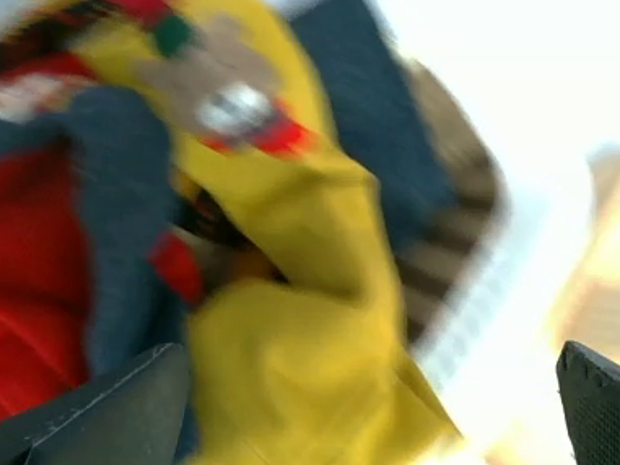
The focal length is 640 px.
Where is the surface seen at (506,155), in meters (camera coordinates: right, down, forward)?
(0.094, -0.037, 0.301)

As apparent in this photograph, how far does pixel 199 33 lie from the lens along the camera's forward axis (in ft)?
0.808

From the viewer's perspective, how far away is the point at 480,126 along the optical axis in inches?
11.67

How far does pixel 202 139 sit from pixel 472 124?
0.124 metres

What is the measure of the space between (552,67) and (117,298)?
12.84 inches

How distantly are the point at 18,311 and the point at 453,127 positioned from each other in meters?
0.196

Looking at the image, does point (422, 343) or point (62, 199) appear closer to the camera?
point (62, 199)

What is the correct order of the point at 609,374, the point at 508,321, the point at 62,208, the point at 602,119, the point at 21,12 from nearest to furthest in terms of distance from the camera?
the point at 609,374, the point at 62,208, the point at 21,12, the point at 508,321, the point at 602,119

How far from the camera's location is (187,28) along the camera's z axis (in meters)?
0.246

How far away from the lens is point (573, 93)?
0.419 m

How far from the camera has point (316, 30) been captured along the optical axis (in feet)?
0.883

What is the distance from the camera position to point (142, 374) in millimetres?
125

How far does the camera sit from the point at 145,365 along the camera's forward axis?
12.9cm

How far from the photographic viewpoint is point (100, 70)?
0.258 m

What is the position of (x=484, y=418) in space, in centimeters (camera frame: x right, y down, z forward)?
(7.5, 8.0, 26.3)

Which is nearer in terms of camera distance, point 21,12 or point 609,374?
point 609,374

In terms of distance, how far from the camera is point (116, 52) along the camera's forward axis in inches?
10.00

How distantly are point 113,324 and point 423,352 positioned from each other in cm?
14.0

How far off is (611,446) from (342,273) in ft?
0.499

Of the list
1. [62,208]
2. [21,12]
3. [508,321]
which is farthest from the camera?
[508,321]

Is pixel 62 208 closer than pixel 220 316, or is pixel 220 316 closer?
pixel 62 208

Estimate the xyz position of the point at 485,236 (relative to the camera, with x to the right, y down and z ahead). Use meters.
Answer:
(0.085, 0.002, 0.303)

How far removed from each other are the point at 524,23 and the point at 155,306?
296 millimetres
